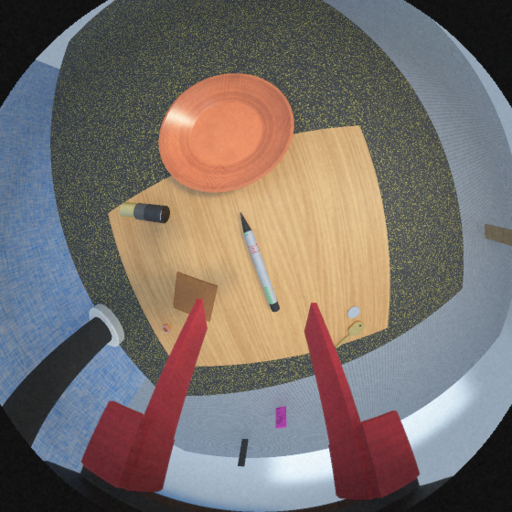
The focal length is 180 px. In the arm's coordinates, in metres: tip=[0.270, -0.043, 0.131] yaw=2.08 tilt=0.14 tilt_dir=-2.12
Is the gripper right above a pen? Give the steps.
Pen: at (260, 265)
Going straight down, the gripper lands at: (264, 261)
Gap right in the image ≈ -0.004 m
Gap up in the image ≈ -0.001 m
Image right, in the arm's axes = (cos(yaw), sin(yaw)) = (cos(2.08), sin(2.08)) = (-0.487, 0.873)
Image up, in the arm's axes = (-sin(yaw), cos(yaw)) = (-0.873, -0.487)
Move = gap right × image right + gap up × image up = -0.004 × (-0.487, 0.873) + (-0.001) × (-0.873, -0.487) = (0.003, -0.003) m
New position = tip + move = (0.270, -0.043) + (0.003, -0.003) = (0.273, -0.046) m
Length of the move = √(0.003² + (-0.003)²) = 0.004 m
Lined up (within 0.02 m)? 0.004 < 0.02, so yes
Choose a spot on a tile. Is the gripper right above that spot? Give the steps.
Tile: at (192, 292)
Going straight down, the gripper lands at: (264, 261)
Gap right in the image ≈ -0.090 m
Gap up in the image ≈ -0.044 m
Image right, in the arm's axes = (cos(yaw), sin(yaw)) = (cos(2.08), sin(2.08)) = (-0.487, 0.873)
Image up, in the arm's axes = (-sin(yaw), cos(yaw)) = (-0.873, -0.487)
Move = gap right × image right + gap up × image up = -0.090 × (-0.487, 0.873) + (-0.044) × (-0.873, -0.487) = (0.082, -0.057) m
New position = tip + move = (0.270, -0.043) + (0.082, -0.057) = (0.352, -0.100) m
Length of the move = √(0.082² + (-0.057)²) = 0.100 m
Lined up (within 0.02 m)? 0.100 ≥ 0.02, so no
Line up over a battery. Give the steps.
Battery: at (145, 212)
Going straight down, the gripper lands at: (264, 261)
Gap right in the image ≈ -0.137 m
Gap up in the image ≈ 0.058 m
Image right, in the arm's axes = (cos(yaw), sin(yaw)) = (cos(2.08), sin(2.08)) = (-0.487, 0.873)
Image up, in the arm's axes = (-sin(yaw), cos(yaw)) = (-0.873, -0.487)
Move = gap right × image right + gap up × image up = -0.137 × (-0.487, 0.873) + 0.058 × (-0.873, -0.487) = (0.016, -0.148) m
New position = tip + move = (0.270, -0.043) + (0.016, -0.148) = (0.286, -0.191) m
Length of the move = √(0.016² + (-0.148)²) = 0.149 m
Lined up to begin with (within 0.02 m)? 0.149 ≥ 0.02, so no
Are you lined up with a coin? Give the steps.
Coin: at (353, 312)
Going straight down, the gripper lands at: (264, 261)
Gap right in the image ≈ 0.121 m
Gap up in the image ≈ -0.063 m
Image right, in the arm's axes = (cos(yaw), sin(yaw)) = (cos(2.08), sin(2.08)) = (-0.487, 0.873)
Image up, in the arm's axes = (-sin(yaw), cos(yaw)) = (-0.873, -0.487)
Move = gap right × image right + gap up × image up = 0.121 × (-0.487, 0.873) + (-0.063) × (-0.873, -0.487) = (-0.004, 0.136) m
New position = tip + move = (0.270, -0.043) + (-0.004, 0.136) = (0.266, 0.093) m
Length of the move = √((-0.004)² + 0.136²) = 0.136 m
Lined up (within 0.02 m)? 0.136 ≥ 0.02, so no
